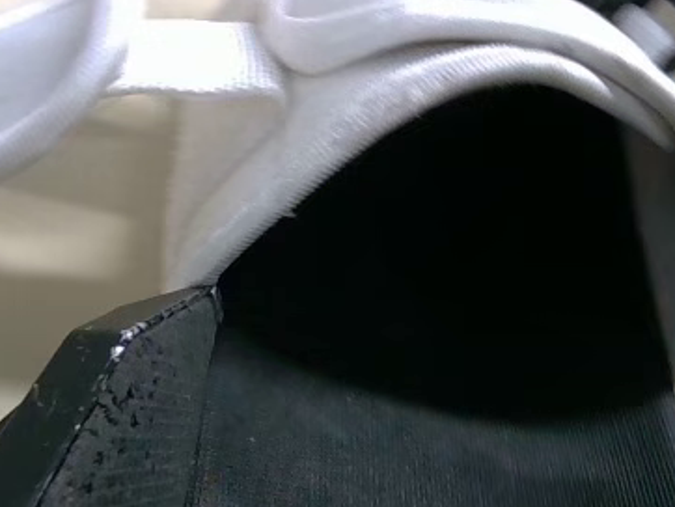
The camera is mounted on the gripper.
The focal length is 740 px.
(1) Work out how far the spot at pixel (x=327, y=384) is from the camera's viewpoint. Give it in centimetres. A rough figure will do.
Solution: 12 cm
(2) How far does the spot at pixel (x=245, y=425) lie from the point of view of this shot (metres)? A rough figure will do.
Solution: 0.11 m
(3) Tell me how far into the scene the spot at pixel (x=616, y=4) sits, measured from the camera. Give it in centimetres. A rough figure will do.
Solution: 19 cm
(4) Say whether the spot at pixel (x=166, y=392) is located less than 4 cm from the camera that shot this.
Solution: no
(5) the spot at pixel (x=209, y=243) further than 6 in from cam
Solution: no
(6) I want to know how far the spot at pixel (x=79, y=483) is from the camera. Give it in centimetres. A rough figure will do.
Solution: 6 cm
